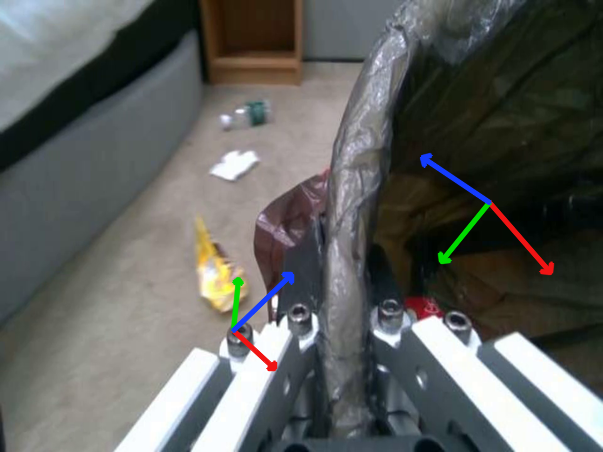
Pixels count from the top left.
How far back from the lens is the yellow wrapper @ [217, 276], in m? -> Around 0.582 m
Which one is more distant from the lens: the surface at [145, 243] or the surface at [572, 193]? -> The surface at [145, 243]
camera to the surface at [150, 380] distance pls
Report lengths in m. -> Around 0.478 m
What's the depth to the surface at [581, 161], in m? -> Around 0.164 m
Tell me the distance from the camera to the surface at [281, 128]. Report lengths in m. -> Around 1.053 m
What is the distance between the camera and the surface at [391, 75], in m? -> Around 0.103 m
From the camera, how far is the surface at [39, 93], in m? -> Around 0.496 m
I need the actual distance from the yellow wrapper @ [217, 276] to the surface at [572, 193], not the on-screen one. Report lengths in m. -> Around 0.520 m
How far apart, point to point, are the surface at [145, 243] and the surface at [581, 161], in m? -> Around 0.714 m
